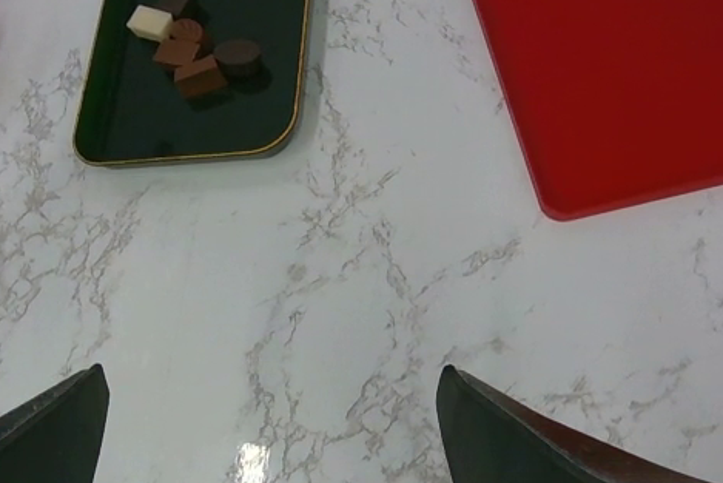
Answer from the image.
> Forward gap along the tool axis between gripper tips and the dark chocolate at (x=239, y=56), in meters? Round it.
0.34 meters.
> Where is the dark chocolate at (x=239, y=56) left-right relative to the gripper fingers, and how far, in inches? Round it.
Probably 1 inch to the left.
